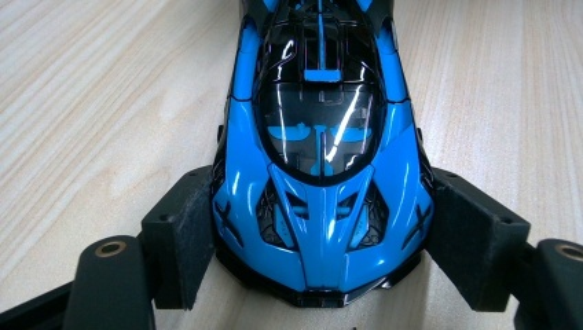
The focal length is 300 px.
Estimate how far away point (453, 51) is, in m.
0.15
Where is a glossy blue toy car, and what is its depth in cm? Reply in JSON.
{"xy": [322, 190], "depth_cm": 7.9}
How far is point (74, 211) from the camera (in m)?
0.11
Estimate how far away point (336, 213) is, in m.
0.08
